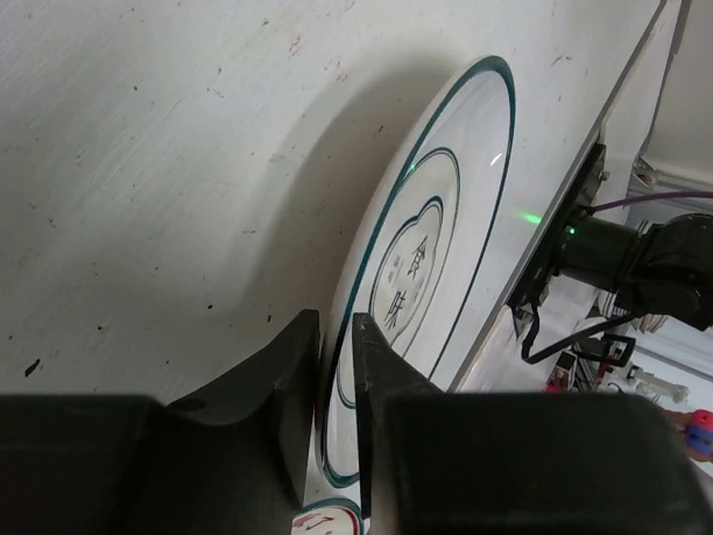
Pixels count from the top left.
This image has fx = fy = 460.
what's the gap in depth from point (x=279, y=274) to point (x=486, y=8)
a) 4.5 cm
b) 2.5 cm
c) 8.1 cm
a

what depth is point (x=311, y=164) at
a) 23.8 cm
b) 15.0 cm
b

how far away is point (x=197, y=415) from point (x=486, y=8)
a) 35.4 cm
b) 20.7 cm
b

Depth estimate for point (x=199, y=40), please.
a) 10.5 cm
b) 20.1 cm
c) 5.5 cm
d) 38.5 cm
a

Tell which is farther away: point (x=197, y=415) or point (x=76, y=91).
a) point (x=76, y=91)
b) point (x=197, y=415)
a

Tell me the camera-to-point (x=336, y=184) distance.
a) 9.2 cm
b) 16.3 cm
b

